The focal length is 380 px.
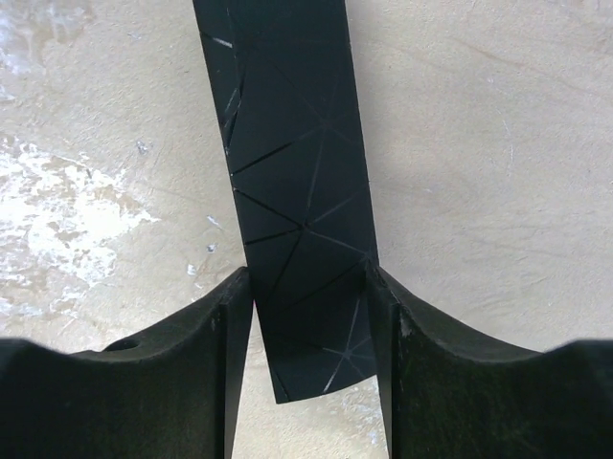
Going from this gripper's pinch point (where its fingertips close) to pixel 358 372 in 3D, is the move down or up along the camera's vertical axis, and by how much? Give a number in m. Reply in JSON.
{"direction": "down", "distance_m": 0.042}

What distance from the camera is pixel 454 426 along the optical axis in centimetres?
6.2

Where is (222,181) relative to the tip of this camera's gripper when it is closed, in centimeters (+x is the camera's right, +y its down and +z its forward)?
(-4.0, -4.0, 2.2)

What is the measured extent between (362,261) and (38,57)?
15.7 cm

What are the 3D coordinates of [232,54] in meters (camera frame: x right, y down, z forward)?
(-0.028, -0.063, 0.131)

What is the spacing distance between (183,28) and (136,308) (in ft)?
0.419

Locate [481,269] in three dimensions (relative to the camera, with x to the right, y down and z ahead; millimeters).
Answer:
(88, 18, 197)

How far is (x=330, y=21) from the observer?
0.132 meters

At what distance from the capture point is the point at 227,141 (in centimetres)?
13.7

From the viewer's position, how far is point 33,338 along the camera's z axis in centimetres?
17.4

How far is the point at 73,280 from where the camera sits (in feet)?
0.564

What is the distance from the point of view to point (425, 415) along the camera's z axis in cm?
7.2

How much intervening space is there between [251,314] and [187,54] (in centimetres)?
11.3

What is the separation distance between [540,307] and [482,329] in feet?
0.117

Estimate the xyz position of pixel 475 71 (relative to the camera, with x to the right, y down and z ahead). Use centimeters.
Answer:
(7.7, -7.7, 17.6)

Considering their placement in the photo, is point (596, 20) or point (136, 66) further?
point (596, 20)

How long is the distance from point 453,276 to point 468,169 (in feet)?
0.181

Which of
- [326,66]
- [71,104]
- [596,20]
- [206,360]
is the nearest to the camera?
[206,360]

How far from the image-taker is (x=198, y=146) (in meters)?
0.168

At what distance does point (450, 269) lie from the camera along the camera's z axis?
194mm

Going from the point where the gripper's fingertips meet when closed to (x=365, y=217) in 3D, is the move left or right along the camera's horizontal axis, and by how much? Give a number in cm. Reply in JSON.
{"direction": "right", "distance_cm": 2.2}

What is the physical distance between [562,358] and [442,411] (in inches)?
1.27

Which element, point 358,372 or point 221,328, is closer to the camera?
point 221,328

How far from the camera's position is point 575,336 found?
0.696 ft

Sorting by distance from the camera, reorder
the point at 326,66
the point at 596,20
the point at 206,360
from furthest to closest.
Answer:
the point at 596,20 > the point at 326,66 > the point at 206,360

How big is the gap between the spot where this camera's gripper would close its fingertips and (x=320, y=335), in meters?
0.026
